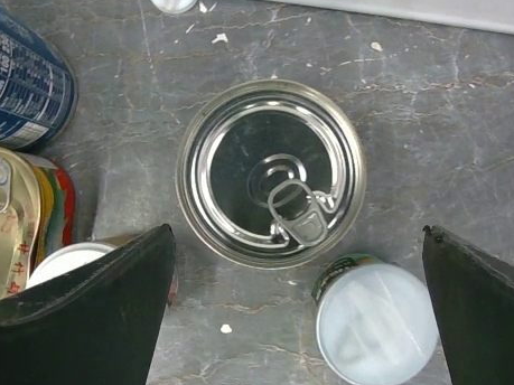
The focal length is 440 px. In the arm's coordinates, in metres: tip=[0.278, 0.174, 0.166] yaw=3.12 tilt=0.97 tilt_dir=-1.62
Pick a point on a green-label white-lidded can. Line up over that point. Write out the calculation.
Green-label white-lidded can: pixel (377, 335)
Going straight down, the gripper lands at: (293, 237)
Offset right in the picture ≈ 0.047 m
Offset up in the picture ≈ -0.054 m
Picture right, in the arm's axes = (cos(yaw), sin(yaw)) = (cos(3.12), sin(3.12)) = (-1.000, 0.022)
Picture up, in the arm's axes = (-sin(yaw), cos(yaw)) = (-0.022, -1.000)
Move = offset right * picture right + offset up * picture up = 0.047 * (-1.000, 0.022) + (-0.054) * (-0.022, -1.000) = (-0.046, 0.055) m
Target = tip + move = (0.278, 0.174) + (-0.046, 0.055) = (0.232, 0.229) m
Length of the move = sqrt((-0.046)^2 + 0.055^2) = 0.072 m
Already lined up (within 0.02 m)? 0.072 >= 0.02, so no
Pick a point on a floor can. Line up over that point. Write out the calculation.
Floor can: pixel (9, 84)
Going straight down, the gripper lands at: (293, 237)
Offset right in the picture ≈ -0.149 m
Offset up in the picture ≈ 0.079 m
Picture right, in the arm's axes = (cos(yaw), sin(yaw)) = (cos(3.12), sin(3.12)) = (-1.000, 0.022)
Picture up, in the arm's axes = (-sin(yaw), cos(yaw)) = (-0.022, -1.000)
Move = offset right * picture right + offset up * picture up = -0.149 * (-1.000, 0.022) + 0.079 * (-0.022, -1.000) = (0.147, -0.082) m
Target = tip + move = (0.278, 0.174) + (0.147, -0.082) = (0.425, 0.092) m
Length of the move = sqrt(0.147^2 + (-0.082)^2) = 0.168 m
Already lined up (within 0.02 m)? 0.168 >= 0.02, so no
